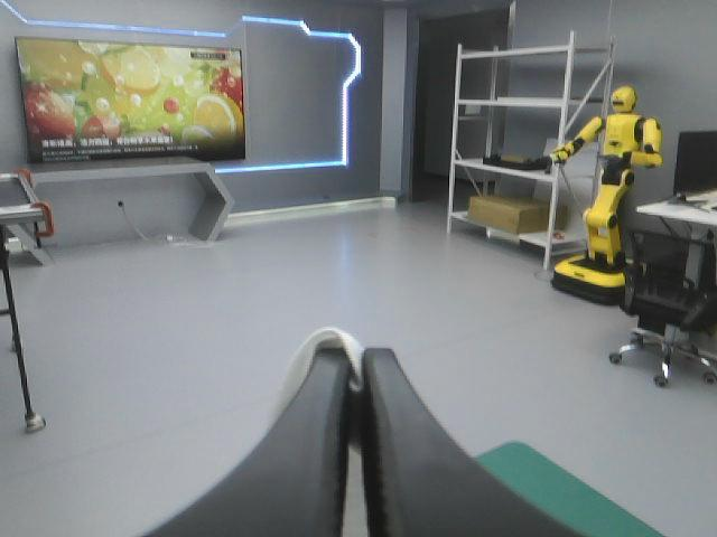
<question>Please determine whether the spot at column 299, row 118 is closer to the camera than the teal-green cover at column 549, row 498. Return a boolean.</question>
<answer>false</answer>
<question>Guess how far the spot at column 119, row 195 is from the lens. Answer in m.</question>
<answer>3.776 m</answer>
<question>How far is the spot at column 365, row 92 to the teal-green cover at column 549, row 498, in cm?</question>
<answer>438.6 cm</answer>
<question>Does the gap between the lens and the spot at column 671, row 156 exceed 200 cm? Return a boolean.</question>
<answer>true</answer>
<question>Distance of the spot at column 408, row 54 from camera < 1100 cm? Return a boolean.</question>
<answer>true</answer>
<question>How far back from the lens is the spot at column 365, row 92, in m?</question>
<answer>4.903 m</answer>
